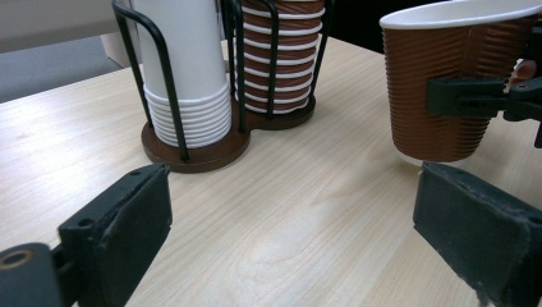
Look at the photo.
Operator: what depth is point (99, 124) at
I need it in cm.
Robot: Close to 29.7 centimeters.
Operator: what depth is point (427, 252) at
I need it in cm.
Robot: Close to 20.2 centimeters.
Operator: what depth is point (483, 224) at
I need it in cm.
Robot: Close to 6.6 centimeters.
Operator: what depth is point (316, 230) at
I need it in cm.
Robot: Close to 21.1 centimeters.
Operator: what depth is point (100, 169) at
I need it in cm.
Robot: Close to 24.7 centimeters.
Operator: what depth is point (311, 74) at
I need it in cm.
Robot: Close to 29.9 centimeters.
